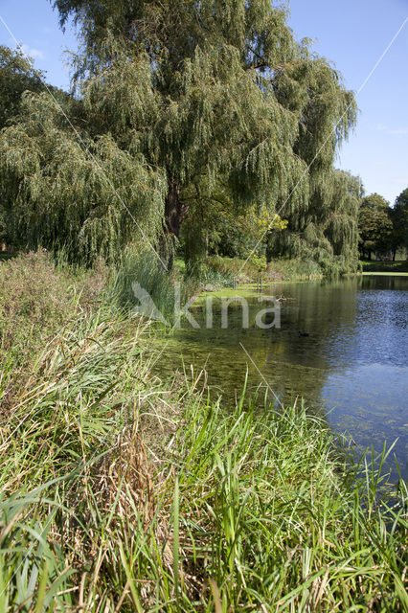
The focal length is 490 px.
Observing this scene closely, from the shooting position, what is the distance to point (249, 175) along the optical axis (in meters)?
10.6

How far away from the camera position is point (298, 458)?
2.90 meters

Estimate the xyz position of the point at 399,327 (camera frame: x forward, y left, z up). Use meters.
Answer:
(10.12, -4.08, -0.43)

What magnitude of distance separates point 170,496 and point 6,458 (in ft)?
2.55

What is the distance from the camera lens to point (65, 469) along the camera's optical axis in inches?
89.4

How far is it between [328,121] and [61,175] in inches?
309

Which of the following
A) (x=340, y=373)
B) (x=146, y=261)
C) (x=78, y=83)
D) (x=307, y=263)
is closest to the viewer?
(x=340, y=373)

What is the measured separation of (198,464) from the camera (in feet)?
7.91

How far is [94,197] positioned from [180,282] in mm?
2479

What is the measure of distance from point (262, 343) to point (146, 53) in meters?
6.79

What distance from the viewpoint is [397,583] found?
157 cm

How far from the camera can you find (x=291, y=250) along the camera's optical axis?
1019 inches

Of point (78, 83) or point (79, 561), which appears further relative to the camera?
point (78, 83)

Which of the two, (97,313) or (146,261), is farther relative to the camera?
(146,261)

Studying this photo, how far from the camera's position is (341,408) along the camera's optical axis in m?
4.57

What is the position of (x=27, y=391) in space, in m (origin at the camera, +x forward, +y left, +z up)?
(2.52, 0.92, -0.44)

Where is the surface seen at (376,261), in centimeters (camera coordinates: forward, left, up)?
(5328, -1897, 489)

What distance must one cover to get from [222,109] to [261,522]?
9.37m

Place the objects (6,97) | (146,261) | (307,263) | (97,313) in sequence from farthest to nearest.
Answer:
(307,263) → (6,97) → (146,261) → (97,313)

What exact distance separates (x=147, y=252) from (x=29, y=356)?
624cm

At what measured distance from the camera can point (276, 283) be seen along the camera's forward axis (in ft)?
73.6

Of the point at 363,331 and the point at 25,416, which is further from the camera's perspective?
the point at 363,331

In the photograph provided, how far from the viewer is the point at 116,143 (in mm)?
9414
